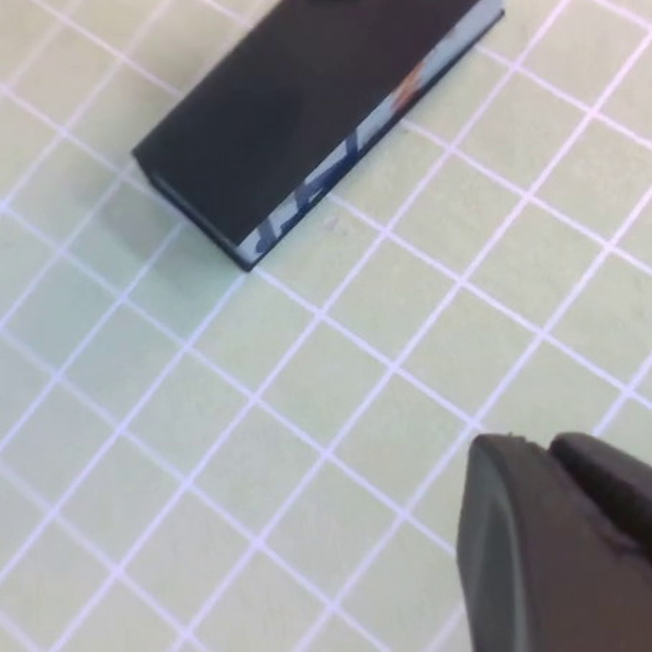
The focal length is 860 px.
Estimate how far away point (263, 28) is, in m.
0.369
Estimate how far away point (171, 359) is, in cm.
39.0
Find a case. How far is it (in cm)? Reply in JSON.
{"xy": [322, 92], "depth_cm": 35.8}
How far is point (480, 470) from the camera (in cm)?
10.6
